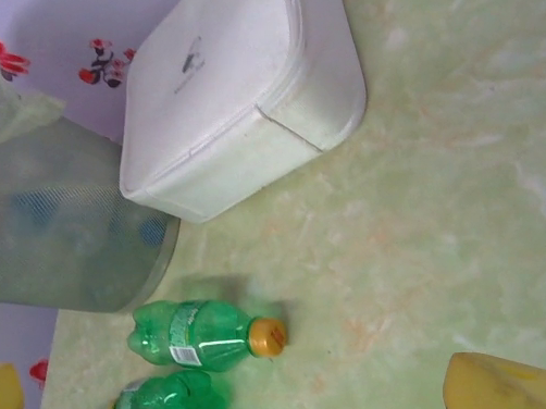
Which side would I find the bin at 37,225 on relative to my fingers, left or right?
Left.

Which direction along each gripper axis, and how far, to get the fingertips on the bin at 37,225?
Left by 0.183 m, then down by 0.110 m, then forward by 0.298 m.

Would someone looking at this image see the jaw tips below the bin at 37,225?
Yes.

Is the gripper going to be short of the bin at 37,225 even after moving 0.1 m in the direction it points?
Yes.

